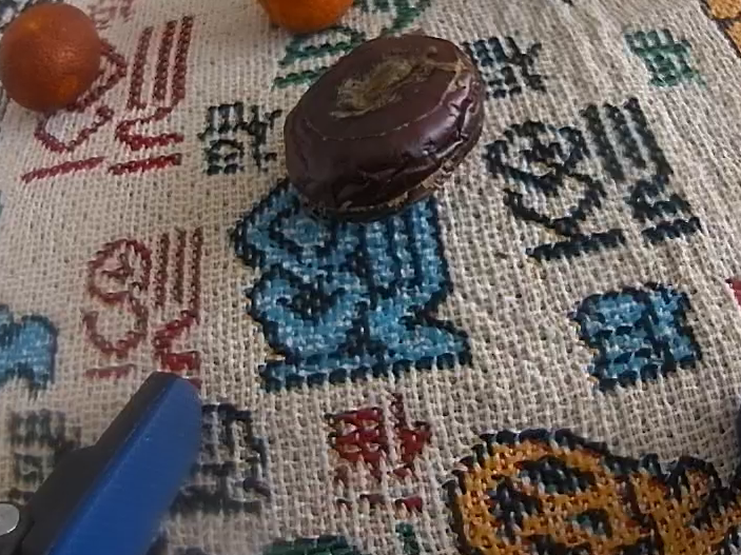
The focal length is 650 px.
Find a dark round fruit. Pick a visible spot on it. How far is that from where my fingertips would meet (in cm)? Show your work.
Where the fingertips would meet: at (461, 367), depth ≈ 13.1 cm
Dark round fruit: at (392, 116), depth ≈ 12.0 cm
Forward = object depth − fingertip depth = 12.0 − 13.1 = -1.1 cm
Right of the fingertips ≈ -1.3 cm
Down from the fingertips ≈ -5.0 cm
Total distance = √(forward² + right² + down²) = √((-1.1)² + (-1.3)² + (-5.0)²) = 5.3 cm
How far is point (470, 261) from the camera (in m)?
0.128
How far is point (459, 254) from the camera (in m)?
0.129
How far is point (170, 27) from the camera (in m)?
0.176
